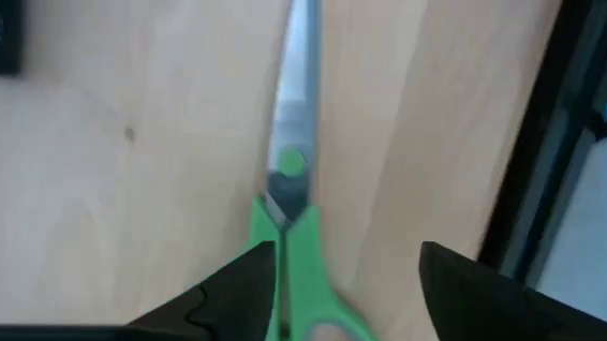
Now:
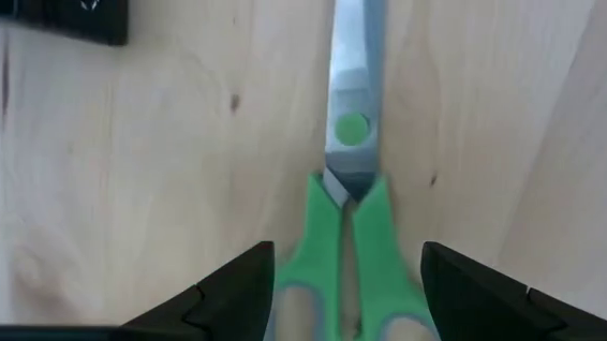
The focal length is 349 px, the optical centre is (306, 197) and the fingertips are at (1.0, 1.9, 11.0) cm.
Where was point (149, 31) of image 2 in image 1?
[42, 63]
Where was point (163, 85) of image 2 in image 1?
[57, 114]
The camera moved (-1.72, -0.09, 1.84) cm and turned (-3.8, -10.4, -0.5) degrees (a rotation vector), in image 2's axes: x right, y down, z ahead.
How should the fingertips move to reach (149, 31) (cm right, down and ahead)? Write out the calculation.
Match in image 1: (42, 63)
Lens distortion: small, but the parallax is too slight for a reliable depth
Estimated depth ≈ 11.1 cm
Right of the camera = (x - centre x) · depth / focal length = (149 - 306) · 11.1 / 349 = -5.0 cm
Down from the camera = (y - centre y) · depth / focal length = (31 - 197) · 11.1 / 349 = -5.3 cm
Offset = (right, down, depth) - fingertips = (-5.0, -5.3, 11.1) - (1.0, 1.9, 11.0) = (-6.0, -7.2, 0.1) cm
Is that point where the fingertips would close? no
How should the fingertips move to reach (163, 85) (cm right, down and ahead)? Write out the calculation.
Match in image 1: (57, 114)
Lens distortion: small, but the parallax is too slight for a reliable depth
Estimated depth ≈ 11.5 cm
Right of the camera = (x - centre x) · depth / focal length = (163 - 306) · 11.5 / 349 = -4.7 cm
Down from the camera = (y - centre y) · depth / focal length = (85 - 197) · 11.5 / 349 = -3.7 cm
Offset = (right, down, depth) - fingertips = (-4.7, -3.7, 11.5) - (1.0, 1.9, 11.0) = (-5.7, -5.6, 0.5) cm
Is that point where the fingertips would close? no
